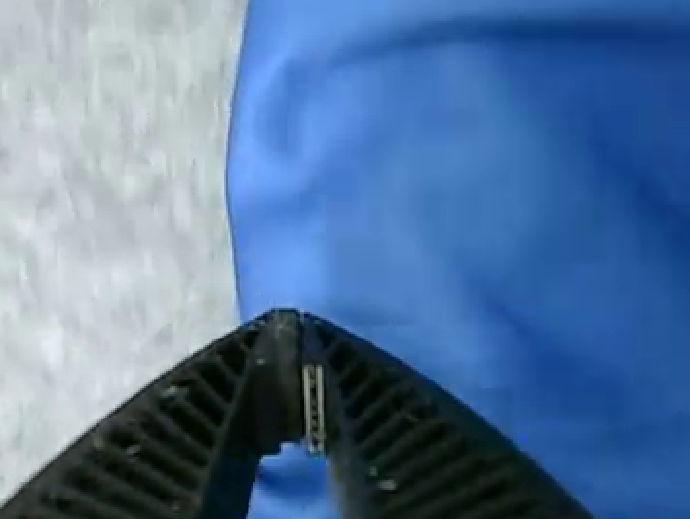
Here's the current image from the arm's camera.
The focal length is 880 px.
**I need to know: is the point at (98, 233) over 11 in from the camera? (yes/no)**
No

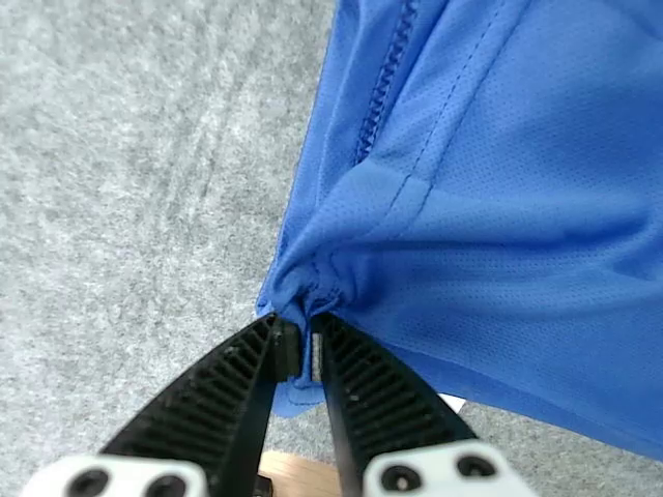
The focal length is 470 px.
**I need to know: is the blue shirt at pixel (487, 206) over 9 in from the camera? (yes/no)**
No

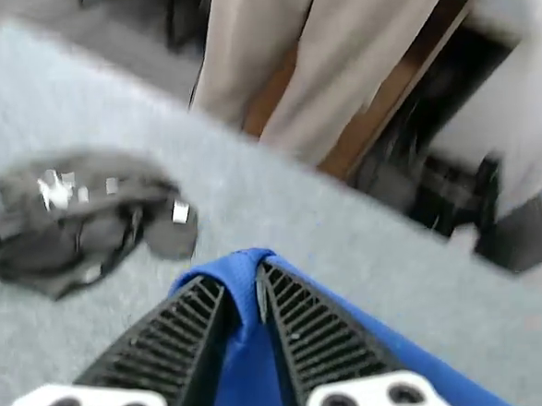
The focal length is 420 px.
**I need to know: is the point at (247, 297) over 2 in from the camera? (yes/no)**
Yes

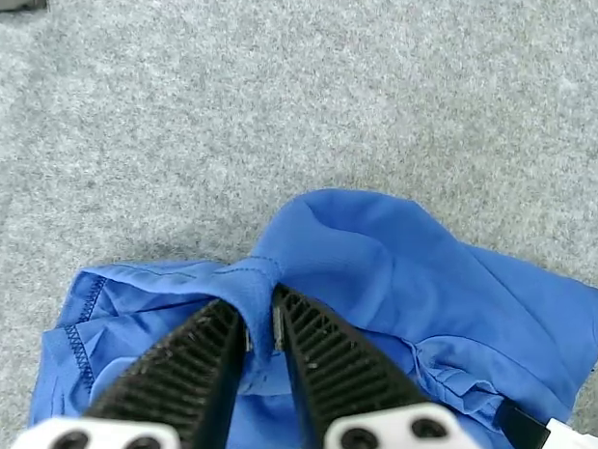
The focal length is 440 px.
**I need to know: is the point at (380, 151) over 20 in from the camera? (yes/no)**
No

